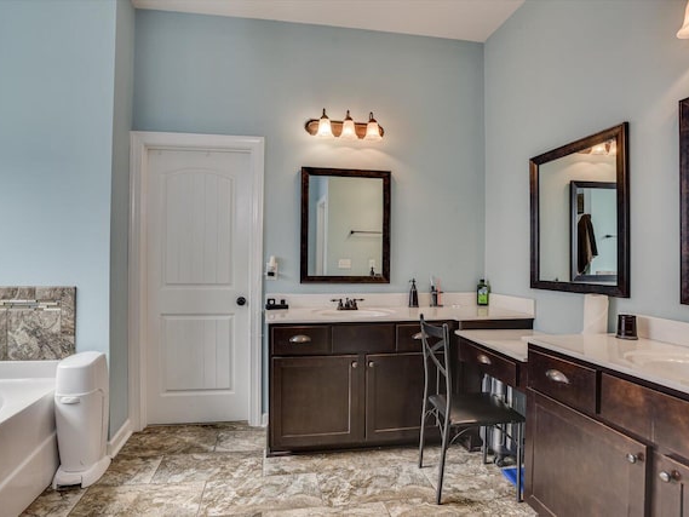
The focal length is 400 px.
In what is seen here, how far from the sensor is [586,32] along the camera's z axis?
2.24 metres

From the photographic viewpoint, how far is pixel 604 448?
144cm

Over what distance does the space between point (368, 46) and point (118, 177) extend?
2.05 m

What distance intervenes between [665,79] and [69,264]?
324cm

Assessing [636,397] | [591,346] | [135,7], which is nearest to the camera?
[636,397]

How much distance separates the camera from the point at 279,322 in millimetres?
2332

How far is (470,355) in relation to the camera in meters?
2.40

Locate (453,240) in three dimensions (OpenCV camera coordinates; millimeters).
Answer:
(854, -143, 3161)

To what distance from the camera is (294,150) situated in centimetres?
294

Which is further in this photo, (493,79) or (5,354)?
(493,79)

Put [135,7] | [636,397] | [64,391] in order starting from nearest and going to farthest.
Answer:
[636,397] → [64,391] → [135,7]

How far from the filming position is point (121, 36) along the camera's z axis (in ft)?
8.17

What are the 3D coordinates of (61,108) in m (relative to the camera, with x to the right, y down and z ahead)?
(-1.71, -0.91, 2.34)

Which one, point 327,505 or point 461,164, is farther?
point 461,164

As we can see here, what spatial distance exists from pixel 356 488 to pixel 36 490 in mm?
1610

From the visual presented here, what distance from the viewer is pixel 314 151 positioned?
2.96m

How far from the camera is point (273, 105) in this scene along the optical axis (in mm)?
2916

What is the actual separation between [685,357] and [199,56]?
10.6 feet

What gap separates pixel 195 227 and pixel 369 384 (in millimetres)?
1666

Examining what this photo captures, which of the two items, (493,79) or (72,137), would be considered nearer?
(72,137)

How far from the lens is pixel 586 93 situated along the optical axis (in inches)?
88.3

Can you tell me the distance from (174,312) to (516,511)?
2.41 m

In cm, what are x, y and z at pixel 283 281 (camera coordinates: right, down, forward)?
(-45, 17, 292)
